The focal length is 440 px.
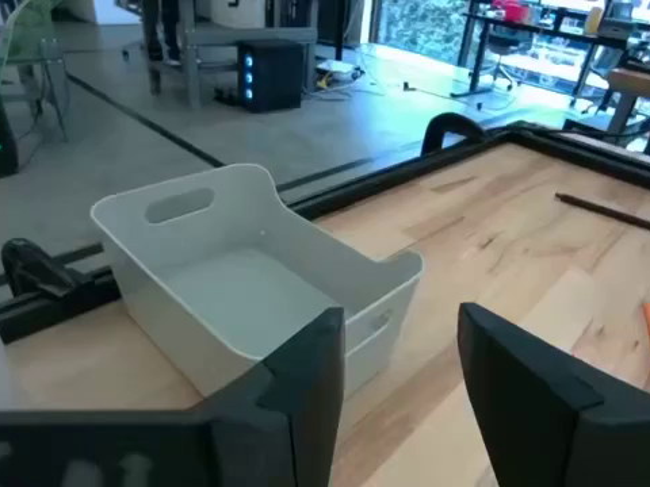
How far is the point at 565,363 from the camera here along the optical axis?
0.070 m

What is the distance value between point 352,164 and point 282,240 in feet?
7.873

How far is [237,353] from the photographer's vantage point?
0.652 ft

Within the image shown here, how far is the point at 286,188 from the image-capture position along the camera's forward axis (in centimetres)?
237.2

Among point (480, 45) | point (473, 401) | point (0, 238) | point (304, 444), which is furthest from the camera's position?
point (480, 45)

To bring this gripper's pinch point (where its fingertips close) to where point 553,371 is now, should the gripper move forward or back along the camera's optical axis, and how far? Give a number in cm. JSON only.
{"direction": "back", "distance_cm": 4.1}

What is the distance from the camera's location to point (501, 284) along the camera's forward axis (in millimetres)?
395

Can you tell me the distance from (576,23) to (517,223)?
419.5 cm

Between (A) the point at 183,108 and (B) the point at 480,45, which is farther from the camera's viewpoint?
(B) the point at 480,45

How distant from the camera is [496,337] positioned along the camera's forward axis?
82mm

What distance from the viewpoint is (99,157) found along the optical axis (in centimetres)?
253.0

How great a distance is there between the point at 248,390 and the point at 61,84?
9.831 ft

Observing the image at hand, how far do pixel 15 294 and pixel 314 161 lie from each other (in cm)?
243.6

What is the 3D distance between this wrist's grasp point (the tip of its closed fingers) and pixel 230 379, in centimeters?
13.7

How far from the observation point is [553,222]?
1.679 feet

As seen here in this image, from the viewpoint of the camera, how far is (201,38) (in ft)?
10.031

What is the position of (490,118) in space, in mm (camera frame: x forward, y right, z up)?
(3578, 1392, 1050)

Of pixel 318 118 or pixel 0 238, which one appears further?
pixel 318 118

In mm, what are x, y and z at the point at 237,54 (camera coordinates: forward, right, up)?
(3258, -630, 1378)

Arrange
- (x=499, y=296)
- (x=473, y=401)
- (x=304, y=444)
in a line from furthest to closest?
1. (x=499, y=296)
2. (x=473, y=401)
3. (x=304, y=444)

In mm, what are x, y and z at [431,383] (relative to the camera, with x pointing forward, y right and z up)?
(292, 73, -95)

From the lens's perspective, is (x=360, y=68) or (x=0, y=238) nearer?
(x=0, y=238)

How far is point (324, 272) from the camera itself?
0.349m

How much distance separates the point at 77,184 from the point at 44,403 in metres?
2.294

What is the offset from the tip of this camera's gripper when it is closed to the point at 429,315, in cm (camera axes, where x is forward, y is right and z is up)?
(24.3, 6.7, -3.9)

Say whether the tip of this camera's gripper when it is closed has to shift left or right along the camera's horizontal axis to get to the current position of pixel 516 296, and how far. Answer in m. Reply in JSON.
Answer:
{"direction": "right", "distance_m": 0.153}

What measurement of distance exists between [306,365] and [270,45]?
348.3cm
